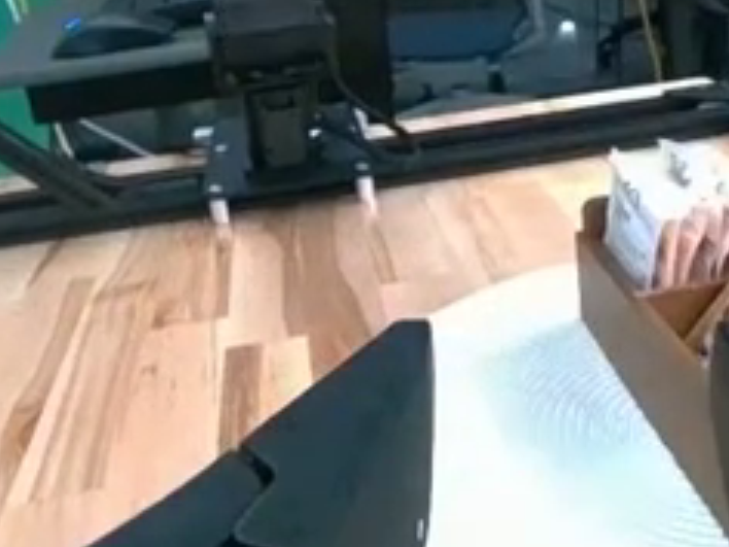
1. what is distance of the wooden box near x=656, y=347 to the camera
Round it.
42 cm
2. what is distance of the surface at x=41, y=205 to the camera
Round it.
78 cm
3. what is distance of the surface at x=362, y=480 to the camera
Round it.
7 cm
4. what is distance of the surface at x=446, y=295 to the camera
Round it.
58 cm
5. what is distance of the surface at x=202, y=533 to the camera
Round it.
7 cm
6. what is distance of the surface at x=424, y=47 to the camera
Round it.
321 cm
